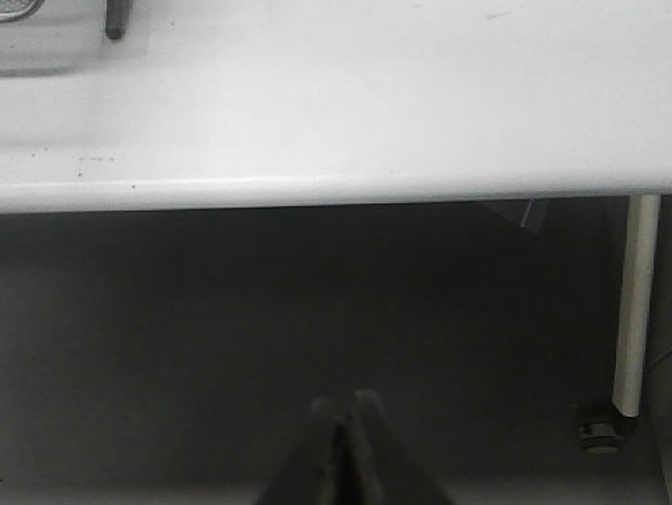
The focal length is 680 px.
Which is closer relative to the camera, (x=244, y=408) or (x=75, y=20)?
(x=75, y=20)

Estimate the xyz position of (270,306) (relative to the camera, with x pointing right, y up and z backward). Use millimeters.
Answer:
(-107, -88, -1119)

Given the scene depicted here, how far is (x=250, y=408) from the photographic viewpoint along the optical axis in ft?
3.466

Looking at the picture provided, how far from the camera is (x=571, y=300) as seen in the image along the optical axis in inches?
43.64

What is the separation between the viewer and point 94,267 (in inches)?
45.82

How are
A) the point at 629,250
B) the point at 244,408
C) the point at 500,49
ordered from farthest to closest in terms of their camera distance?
the point at 244,408
the point at 629,250
the point at 500,49

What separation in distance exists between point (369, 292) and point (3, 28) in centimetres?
74.8

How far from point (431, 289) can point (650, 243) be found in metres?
0.375

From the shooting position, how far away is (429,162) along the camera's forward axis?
0.404 m

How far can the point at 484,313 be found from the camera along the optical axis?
110.4 cm

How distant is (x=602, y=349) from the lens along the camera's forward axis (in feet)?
3.519

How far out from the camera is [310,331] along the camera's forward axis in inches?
43.34

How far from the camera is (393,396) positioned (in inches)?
41.47

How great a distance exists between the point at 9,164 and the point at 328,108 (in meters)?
0.193

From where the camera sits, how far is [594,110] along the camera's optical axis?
0.413 metres

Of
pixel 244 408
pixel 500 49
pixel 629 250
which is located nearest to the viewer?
pixel 500 49

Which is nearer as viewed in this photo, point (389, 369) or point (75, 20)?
point (75, 20)

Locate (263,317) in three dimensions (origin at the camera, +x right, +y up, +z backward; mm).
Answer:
(-118, -106, -1112)

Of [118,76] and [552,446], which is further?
[552,446]

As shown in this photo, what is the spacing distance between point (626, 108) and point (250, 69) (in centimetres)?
23.2

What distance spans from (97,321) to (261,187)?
81.5cm

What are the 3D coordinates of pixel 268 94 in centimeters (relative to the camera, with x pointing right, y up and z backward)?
(-4.2, 9.8, -43.2)

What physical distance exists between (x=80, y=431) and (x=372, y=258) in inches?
20.84
